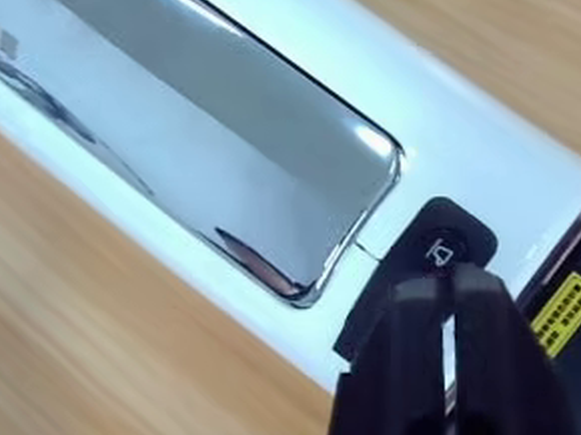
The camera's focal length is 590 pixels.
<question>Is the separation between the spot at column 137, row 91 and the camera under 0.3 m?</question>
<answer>Yes</answer>
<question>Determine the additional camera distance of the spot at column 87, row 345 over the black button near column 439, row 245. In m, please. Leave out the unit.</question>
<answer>0.316</answer>
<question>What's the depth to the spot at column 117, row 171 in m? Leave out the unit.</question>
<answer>0.179</answer>
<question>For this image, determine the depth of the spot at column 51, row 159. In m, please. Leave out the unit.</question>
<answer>0.199</answer>
